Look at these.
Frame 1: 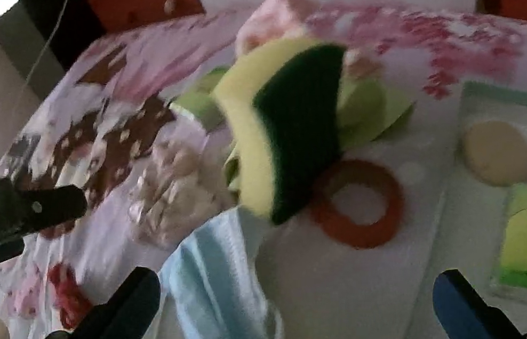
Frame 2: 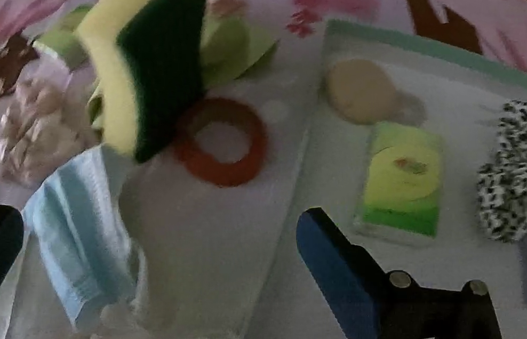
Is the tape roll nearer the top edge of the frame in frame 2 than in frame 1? Yes.
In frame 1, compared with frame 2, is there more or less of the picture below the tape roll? Less.
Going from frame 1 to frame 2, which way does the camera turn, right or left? Right.
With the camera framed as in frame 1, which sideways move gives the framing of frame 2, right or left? Right.
